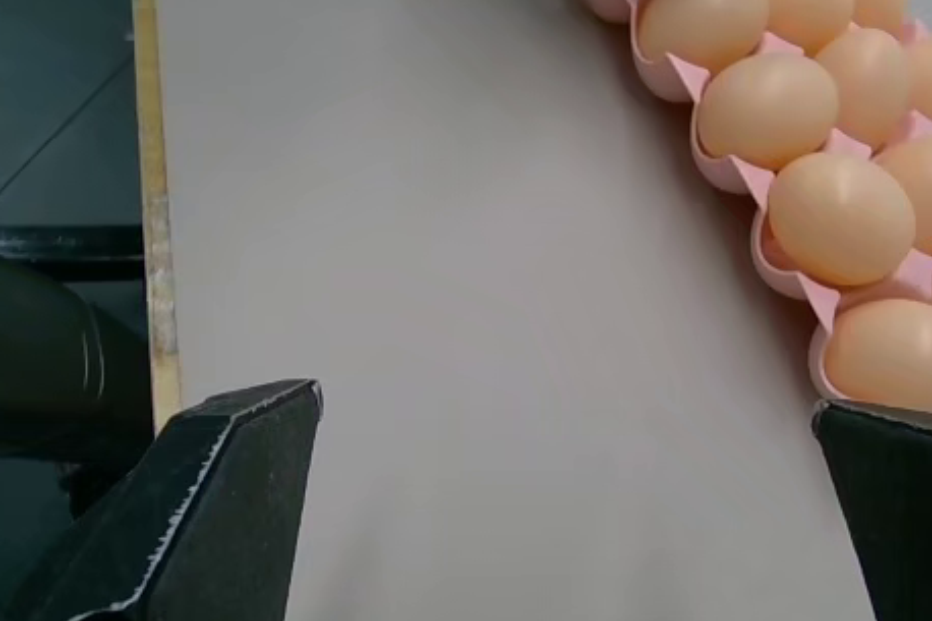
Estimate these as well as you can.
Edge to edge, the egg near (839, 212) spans 0.047 m.
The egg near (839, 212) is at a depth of 0.246 m.
